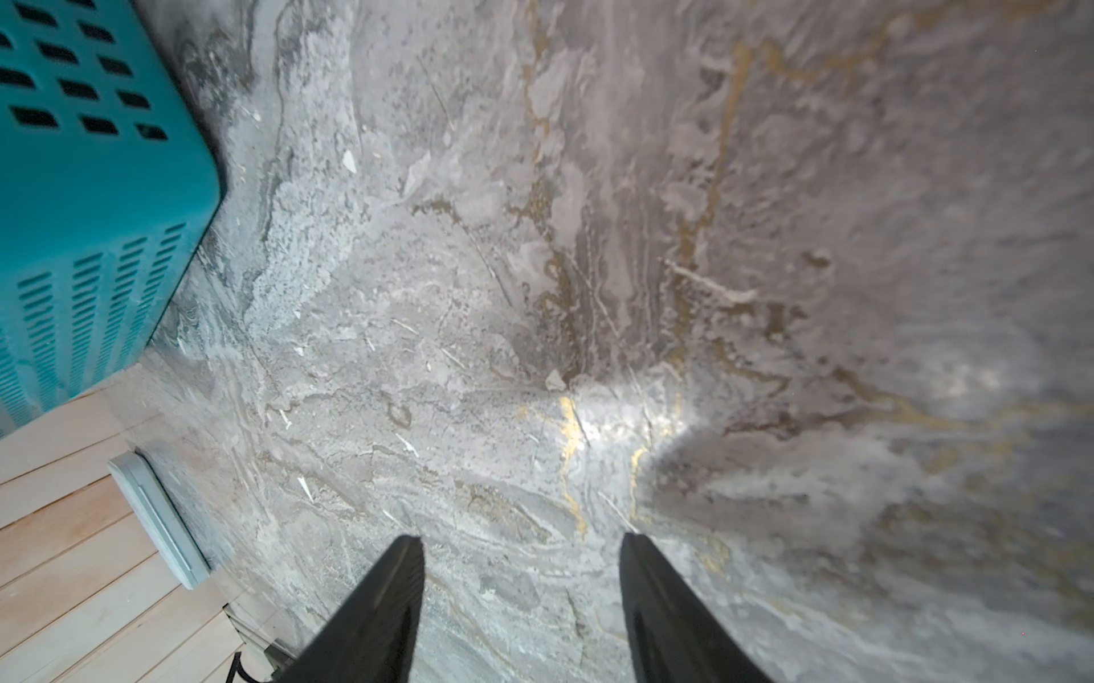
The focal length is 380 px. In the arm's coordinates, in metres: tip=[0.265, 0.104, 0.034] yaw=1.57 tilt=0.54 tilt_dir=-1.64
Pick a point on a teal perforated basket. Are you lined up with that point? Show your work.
Teal perforated basket: pixel (108, 169)
Going straight down, the gripper lands at: (577, 490)
Error right in the image ≈ -0.150 m
Error up in the image ≈ 0.081 m
Image right, in the arm's axes = (cos(yaw), sin(yaw)) = (cos(1.57), sin(1.57)) = (0.001, 1.000)
Image up, in the arm's axes = (-sin(yaw), cos(yaw)) = (-1.000, 0.001)
Move = error right * image right + error up * image up = -0.150 * (0.001, 1.000) + 0.081 * (-1.000, 0.001) = (-0.081, -0.150) m
Target = tip + move = (0.265, 0.104) + (-0.081, -0.150) = (0.184, -0.046) m
Distance to move = sqrt((-0.081)^2 + (-0.150)^2) = 0.170 m
Lined up (within 0.02 m)? 0.170 >= 0.02, so no
